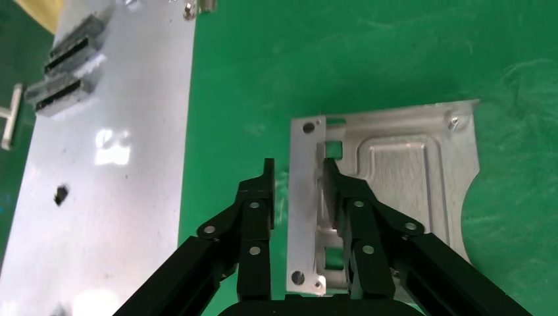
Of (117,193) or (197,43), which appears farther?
(117,193)

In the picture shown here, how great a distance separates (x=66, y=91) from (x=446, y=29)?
0.58 meters

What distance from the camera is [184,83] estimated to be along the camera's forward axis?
16.72 inches

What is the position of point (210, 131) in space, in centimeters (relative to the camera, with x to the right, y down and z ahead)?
(-5.8, -2.5, 24.0)

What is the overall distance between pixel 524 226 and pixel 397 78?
112 mm

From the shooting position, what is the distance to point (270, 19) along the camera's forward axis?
24.9 centimetres

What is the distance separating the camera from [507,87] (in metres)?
0.17

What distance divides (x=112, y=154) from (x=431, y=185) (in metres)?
0.45

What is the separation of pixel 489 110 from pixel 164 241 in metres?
0.37

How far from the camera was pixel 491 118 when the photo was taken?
0.17 m

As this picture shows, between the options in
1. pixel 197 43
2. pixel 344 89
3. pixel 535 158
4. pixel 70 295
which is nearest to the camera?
pixel 535 158

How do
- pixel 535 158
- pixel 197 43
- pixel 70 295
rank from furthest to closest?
pixel 70 295
pixel 197 43
pixel 535 158

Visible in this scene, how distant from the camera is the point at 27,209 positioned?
1.663 feet

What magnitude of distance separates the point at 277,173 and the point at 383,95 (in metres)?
0.09

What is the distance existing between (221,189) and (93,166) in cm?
35.1

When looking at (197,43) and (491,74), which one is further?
(197,43)

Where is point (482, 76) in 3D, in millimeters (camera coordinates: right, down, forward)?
(125, -52, 174)

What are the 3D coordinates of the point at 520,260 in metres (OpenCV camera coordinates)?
(0.123, 0.050, 0.145)

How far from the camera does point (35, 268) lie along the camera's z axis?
18.28 inches

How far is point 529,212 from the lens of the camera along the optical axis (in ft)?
0.49

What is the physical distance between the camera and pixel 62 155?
19.55 inches

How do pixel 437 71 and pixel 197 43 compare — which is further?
pixel 197 43

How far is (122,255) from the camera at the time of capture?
0.40 metres
